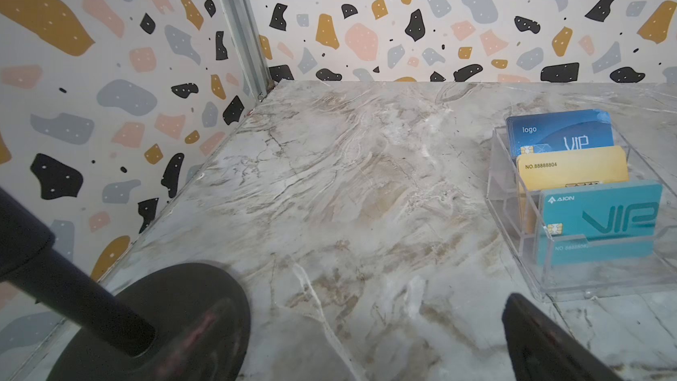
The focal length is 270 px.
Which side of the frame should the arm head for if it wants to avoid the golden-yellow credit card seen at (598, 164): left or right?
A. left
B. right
A
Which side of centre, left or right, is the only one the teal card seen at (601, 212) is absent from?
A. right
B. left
B
